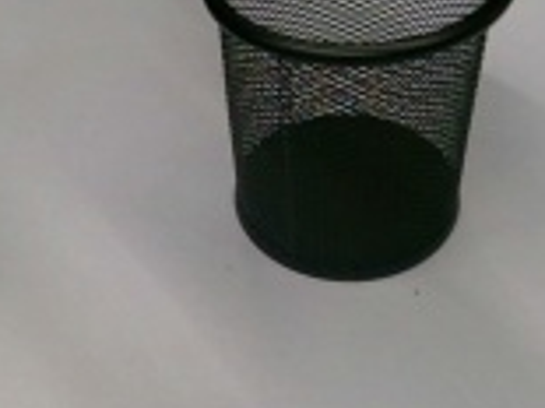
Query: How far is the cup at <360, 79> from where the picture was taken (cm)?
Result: Roughly 20.6 centimeters.
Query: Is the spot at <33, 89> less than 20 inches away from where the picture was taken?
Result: Yep.
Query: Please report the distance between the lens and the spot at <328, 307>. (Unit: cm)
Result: Roughly 26.1 centimeters.
